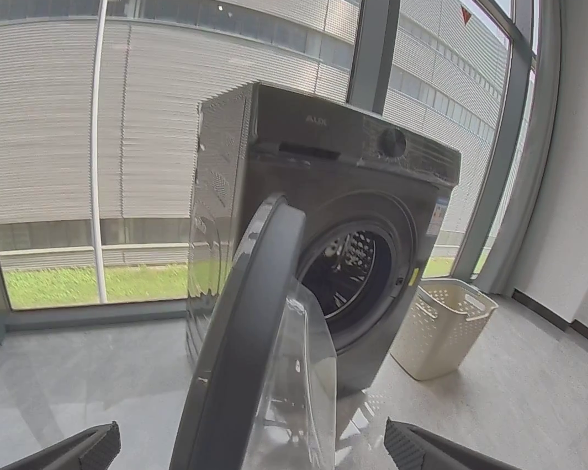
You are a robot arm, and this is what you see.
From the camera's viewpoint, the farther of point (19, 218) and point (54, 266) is point (54, 266).
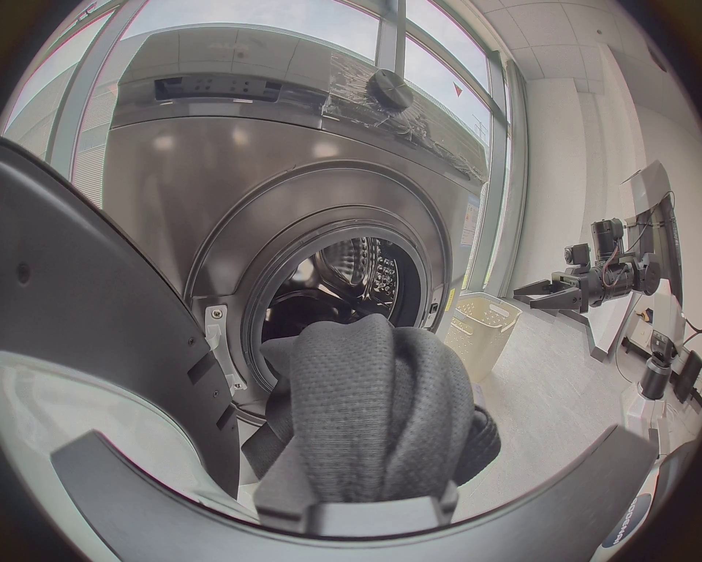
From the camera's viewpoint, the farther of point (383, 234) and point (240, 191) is point (383, 234).
